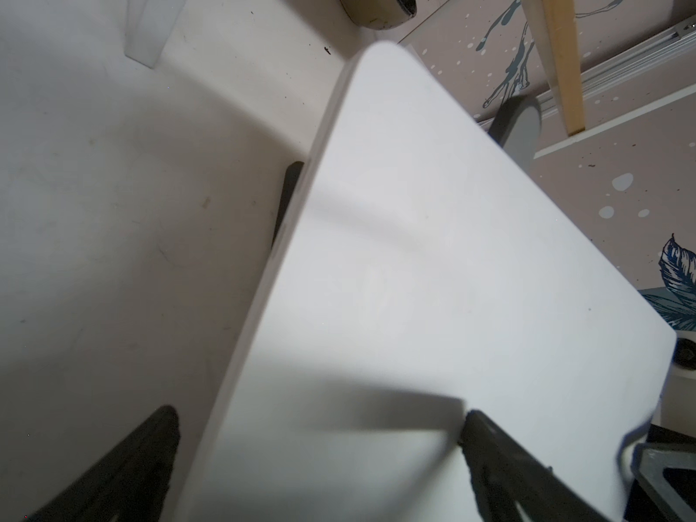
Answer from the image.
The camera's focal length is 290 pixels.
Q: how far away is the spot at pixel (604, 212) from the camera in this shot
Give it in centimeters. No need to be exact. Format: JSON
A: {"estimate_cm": 64}
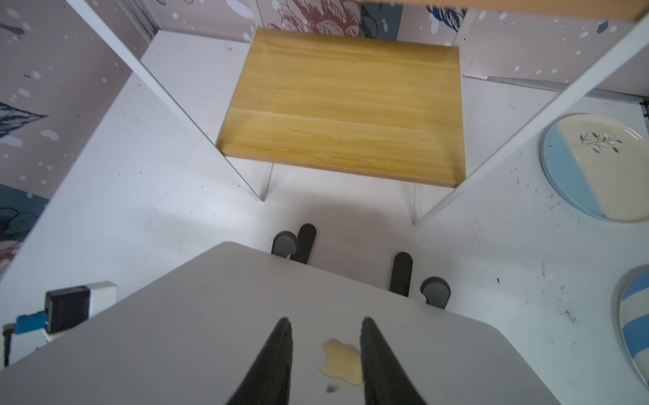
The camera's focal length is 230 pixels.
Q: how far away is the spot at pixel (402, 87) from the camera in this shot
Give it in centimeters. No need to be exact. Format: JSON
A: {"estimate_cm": 29}
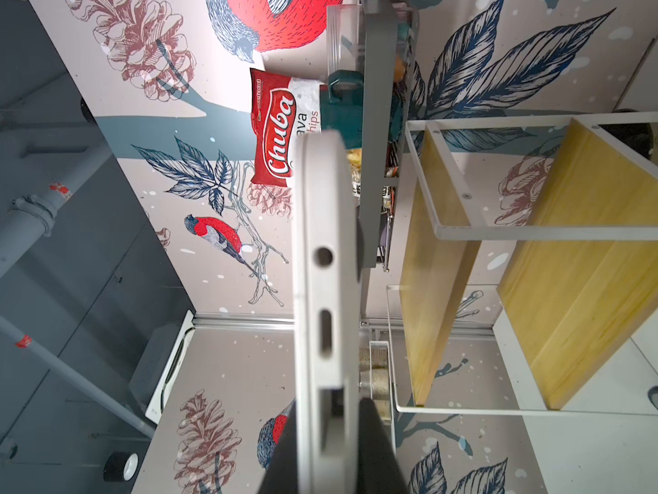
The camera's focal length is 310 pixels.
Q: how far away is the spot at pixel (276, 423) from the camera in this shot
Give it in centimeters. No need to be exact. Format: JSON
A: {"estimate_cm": 82}
